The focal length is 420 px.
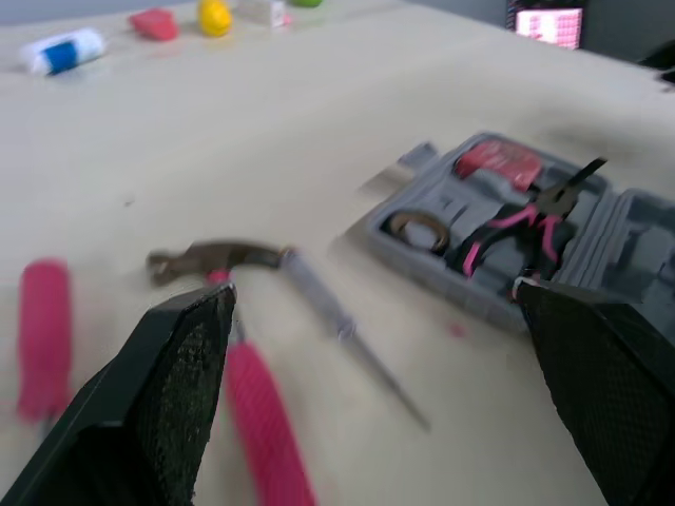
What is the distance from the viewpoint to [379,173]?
0.334 m

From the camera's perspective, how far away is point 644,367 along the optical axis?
6.1cm

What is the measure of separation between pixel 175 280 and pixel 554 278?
0.215 metres

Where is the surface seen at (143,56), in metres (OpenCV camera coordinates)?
(-0.237, -0.241, 0.493)

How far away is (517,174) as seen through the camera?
32.2 centimetres

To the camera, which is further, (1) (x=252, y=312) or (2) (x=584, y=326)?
(1) (x=252, y=312)

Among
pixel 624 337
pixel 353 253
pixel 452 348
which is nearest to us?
pixel 624 337

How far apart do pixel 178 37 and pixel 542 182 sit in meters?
0.504

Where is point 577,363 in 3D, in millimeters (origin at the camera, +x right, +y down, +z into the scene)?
(45, 20, 78)

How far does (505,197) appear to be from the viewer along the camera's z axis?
30.8cm

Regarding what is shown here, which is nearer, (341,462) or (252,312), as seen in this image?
(341,462)

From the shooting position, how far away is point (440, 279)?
23.9cm

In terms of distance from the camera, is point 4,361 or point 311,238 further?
point 311,238

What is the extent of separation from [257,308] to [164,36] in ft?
1.583

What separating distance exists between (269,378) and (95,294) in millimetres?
109

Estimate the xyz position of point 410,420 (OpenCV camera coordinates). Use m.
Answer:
(0.031, 0.073, 0.184)

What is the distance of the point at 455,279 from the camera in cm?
23.4

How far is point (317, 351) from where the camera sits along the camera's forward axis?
0.204 m

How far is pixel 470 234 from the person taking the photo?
0.267m

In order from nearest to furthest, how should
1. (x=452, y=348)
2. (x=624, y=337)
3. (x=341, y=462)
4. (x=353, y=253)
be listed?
(x=624, y=337)
(x=341, y=462)
(x=452, y=348)
(x=353, y=253)

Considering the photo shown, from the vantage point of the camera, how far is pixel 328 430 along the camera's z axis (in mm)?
175

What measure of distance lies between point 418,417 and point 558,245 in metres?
0.152
